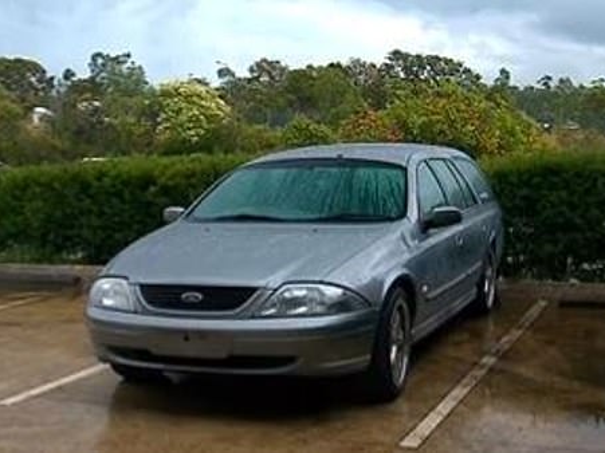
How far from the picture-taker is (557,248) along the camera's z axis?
10.5 metres

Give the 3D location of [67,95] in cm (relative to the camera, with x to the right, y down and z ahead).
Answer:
(-894, -498, 3949)

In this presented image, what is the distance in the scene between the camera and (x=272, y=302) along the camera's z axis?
18.5 feet

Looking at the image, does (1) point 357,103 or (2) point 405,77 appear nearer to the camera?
(1) point 357,103

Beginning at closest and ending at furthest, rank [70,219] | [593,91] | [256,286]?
[256,286] → [70,219] → [593,91]

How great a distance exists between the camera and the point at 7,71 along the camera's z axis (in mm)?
43367

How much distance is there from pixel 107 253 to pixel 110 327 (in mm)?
6365

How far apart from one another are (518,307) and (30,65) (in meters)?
37.3

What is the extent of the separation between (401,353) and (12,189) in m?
7.74

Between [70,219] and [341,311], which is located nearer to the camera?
[341,311]

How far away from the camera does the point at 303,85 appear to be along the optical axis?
37127 millimetres

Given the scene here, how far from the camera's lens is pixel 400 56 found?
4197 centimetres

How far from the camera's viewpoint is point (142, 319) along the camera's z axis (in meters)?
5.78

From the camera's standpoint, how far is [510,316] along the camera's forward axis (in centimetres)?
920

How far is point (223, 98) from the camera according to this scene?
123 feet

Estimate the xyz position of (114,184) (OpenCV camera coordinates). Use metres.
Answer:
(-2.17, -0.49, 11.99)

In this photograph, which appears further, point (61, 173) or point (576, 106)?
point (576, 106)

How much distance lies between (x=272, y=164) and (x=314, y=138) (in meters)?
11.2

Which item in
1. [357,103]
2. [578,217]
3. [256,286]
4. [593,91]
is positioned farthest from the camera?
[593,91]

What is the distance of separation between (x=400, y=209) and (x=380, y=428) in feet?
5.66

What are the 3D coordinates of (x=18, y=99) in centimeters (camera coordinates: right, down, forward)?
(-975, -435, 3554)

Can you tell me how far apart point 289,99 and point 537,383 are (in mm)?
30590

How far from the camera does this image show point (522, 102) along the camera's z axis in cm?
3375
